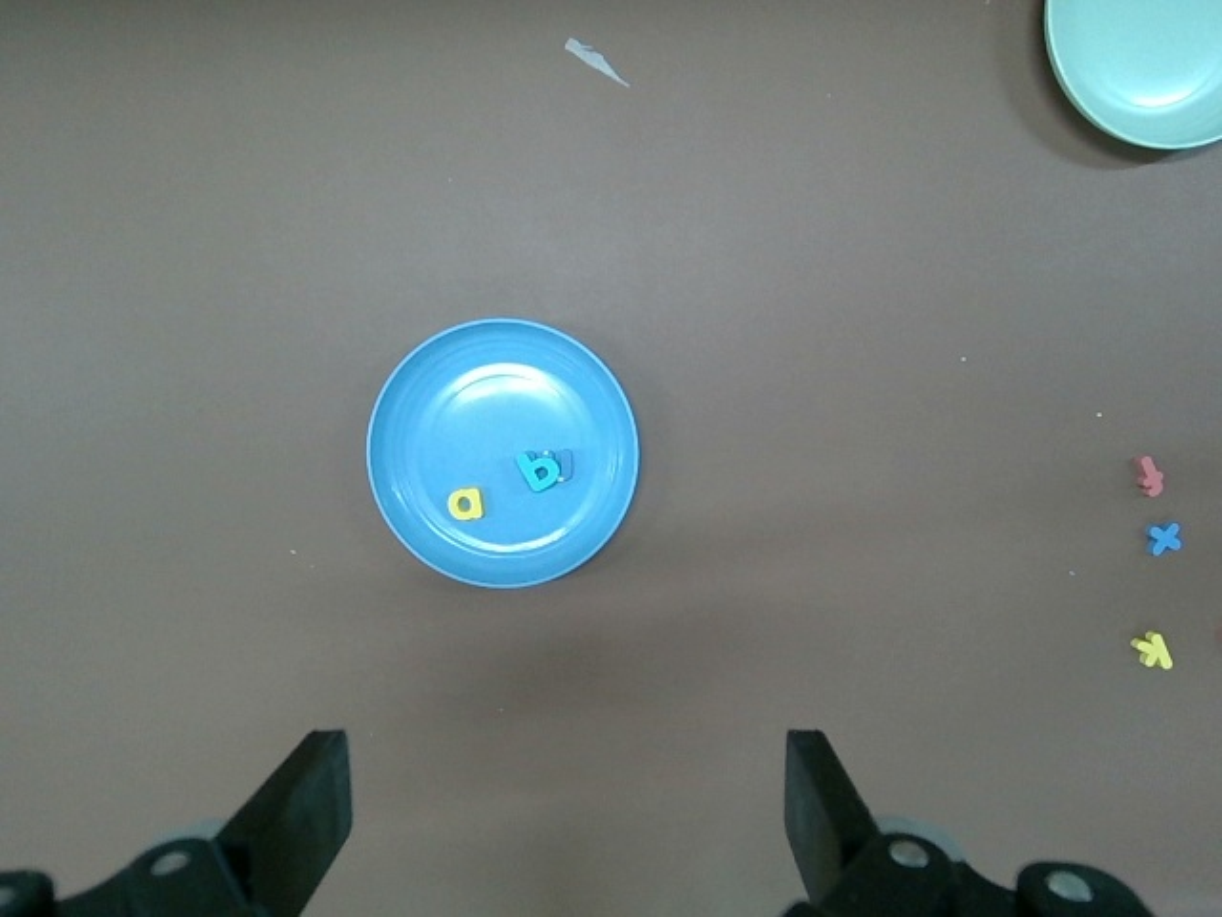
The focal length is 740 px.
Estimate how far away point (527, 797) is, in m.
0.592
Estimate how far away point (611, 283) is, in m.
0.555
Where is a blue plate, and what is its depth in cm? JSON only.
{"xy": [501, 390], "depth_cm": 55.0}
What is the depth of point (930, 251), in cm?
56.3
